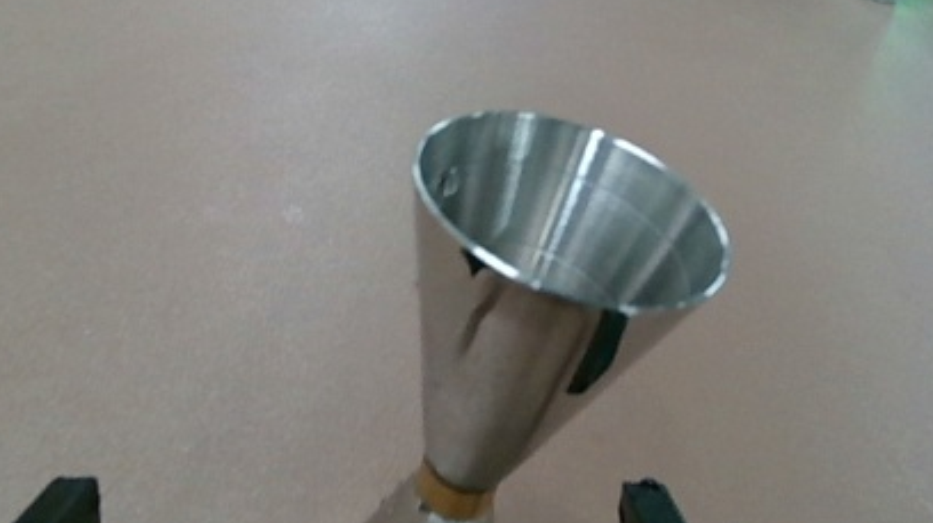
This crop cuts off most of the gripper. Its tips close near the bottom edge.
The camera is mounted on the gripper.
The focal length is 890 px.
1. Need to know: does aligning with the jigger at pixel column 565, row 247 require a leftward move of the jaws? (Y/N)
N
